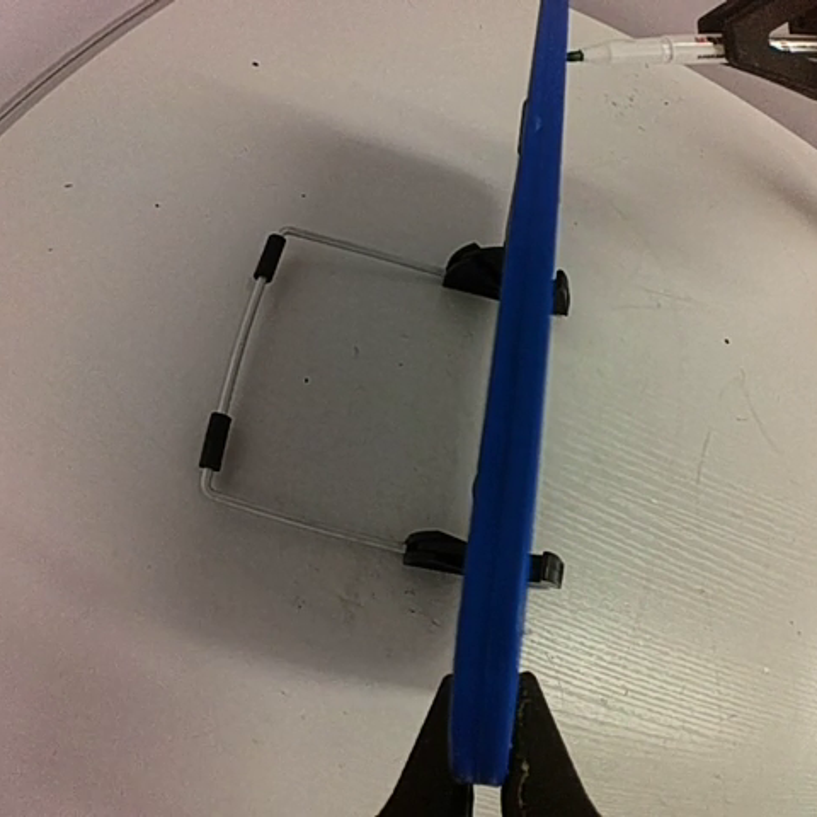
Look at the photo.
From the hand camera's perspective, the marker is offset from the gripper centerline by 5 inches up.
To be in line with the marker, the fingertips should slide 2 inches to the right.
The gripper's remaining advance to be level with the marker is 5 inches.
